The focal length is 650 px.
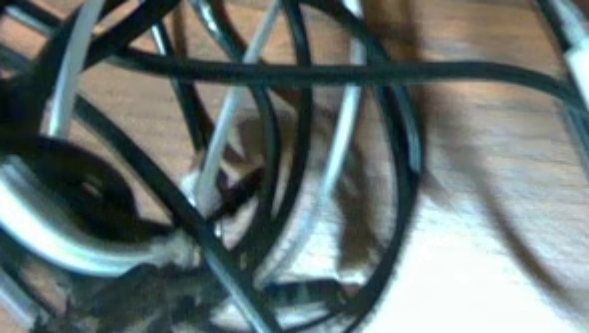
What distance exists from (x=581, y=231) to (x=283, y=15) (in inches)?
4.14

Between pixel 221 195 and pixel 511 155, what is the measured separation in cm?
8.8

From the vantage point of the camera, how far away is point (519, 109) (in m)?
0.170

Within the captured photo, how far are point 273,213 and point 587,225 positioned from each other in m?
0.090

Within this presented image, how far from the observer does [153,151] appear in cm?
21.9

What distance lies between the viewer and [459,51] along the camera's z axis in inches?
6.85

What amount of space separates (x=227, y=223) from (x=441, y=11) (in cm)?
9.1

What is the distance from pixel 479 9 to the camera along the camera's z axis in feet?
0.557

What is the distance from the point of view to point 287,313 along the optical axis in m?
0.202

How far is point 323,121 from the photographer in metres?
0.194

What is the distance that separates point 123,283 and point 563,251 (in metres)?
0.123

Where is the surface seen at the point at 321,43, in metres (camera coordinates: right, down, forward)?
(0.008, -0.036, 0.191)

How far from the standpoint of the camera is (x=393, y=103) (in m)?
0.181

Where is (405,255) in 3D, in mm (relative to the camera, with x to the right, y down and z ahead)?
(33, 26, 189)

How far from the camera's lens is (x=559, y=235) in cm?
17.0

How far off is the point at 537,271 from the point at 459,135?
0.142ft

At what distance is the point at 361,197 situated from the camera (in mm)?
192

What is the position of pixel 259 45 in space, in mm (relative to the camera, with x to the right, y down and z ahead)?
(-10, -36, 196)
